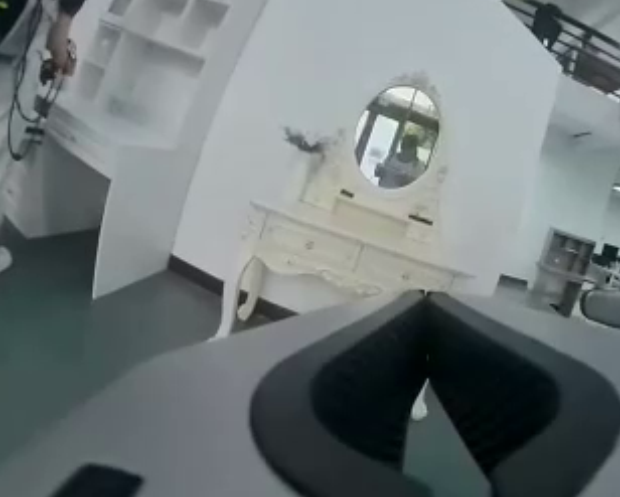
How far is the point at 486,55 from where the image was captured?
49.43 inches

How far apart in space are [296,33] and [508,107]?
1339 mm

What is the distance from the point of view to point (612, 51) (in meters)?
2.065

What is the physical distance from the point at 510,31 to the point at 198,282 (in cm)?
251.2

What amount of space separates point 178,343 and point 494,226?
5.631 feet

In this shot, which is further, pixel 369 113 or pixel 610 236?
pixel 610 236

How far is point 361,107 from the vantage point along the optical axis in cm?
152.7

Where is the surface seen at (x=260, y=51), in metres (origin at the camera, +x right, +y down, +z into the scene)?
(-0.366, -1.117, 1.613)

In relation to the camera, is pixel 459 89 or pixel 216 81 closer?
pixel 459 89

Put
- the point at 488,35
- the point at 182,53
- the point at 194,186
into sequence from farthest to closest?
the point at 194,186 → the point at 182,53 → the point at 488,35

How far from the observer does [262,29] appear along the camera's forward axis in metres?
1.579

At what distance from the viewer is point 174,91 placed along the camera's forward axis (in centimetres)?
170.9

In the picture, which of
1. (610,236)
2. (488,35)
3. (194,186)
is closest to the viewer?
(488,35)

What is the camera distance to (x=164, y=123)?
5.769ft

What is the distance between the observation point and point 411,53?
4.506 feet

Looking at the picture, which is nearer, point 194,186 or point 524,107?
point 524,107

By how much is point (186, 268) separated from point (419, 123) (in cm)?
171.0

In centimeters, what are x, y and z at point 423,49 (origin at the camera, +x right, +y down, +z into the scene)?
(57.5, -109.0, 134.8)

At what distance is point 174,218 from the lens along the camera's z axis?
1967 millimetres

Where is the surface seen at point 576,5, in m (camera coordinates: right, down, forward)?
(5.078, -4.656, 3.072)

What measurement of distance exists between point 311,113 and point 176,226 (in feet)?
3.638

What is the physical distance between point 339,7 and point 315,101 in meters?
0.605

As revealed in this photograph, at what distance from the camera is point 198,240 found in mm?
2020
